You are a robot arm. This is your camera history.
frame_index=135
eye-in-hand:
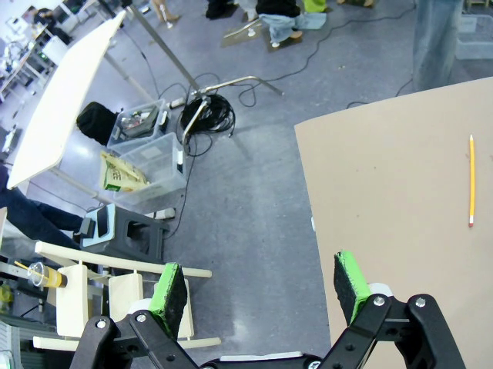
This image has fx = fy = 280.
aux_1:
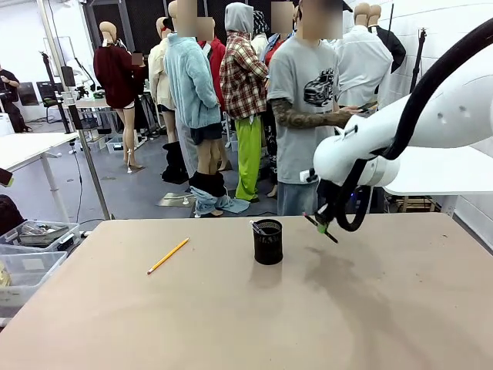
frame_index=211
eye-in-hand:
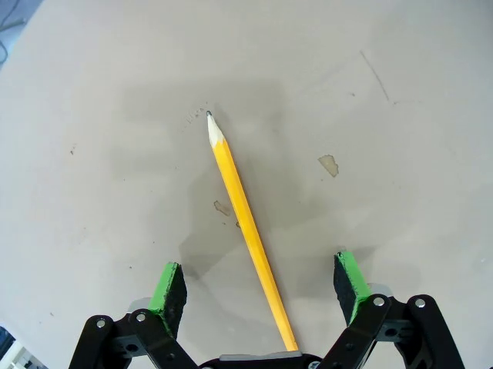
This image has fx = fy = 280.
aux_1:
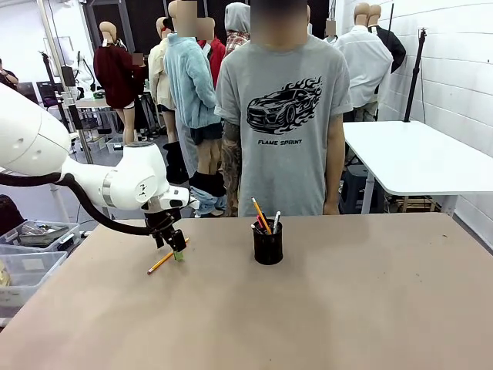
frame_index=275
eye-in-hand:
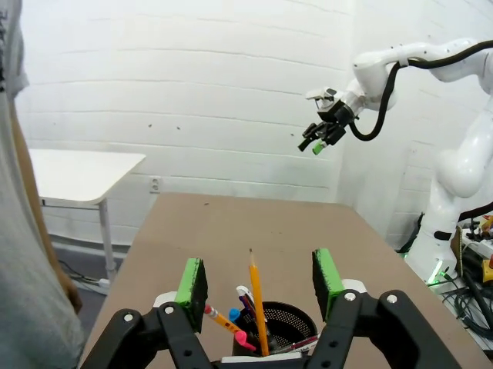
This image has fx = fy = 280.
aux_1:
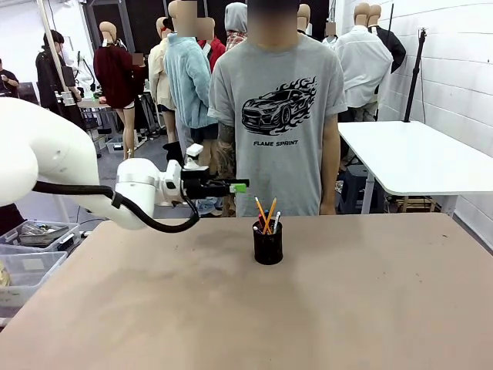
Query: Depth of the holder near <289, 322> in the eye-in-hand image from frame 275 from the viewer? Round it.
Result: 0.3m
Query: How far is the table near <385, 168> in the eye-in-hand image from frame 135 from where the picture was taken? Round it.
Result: 0.5m
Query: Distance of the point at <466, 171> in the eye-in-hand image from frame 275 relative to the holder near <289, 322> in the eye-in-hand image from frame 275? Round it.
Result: 0.6m
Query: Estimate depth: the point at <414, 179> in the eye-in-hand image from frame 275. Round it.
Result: 1.8m
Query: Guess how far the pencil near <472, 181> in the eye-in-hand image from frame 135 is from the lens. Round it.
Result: 0.4m
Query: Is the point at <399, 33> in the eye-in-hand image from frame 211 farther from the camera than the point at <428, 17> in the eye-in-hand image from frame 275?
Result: No
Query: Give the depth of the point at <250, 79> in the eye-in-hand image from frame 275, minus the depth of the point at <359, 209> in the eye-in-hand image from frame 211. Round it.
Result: 1.4m
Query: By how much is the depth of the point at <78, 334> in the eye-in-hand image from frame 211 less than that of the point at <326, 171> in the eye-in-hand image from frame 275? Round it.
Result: 1.6m
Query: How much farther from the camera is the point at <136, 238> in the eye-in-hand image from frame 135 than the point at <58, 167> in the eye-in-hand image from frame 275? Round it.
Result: 0.8m
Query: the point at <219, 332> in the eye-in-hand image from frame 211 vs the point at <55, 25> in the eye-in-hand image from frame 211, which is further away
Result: The point at <219, 332> in the eye-in-hand image from frame 211
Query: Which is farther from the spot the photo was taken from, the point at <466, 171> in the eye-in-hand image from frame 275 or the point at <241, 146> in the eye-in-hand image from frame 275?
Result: The point at <241, 146> in the eye-in-hand image from frame 275
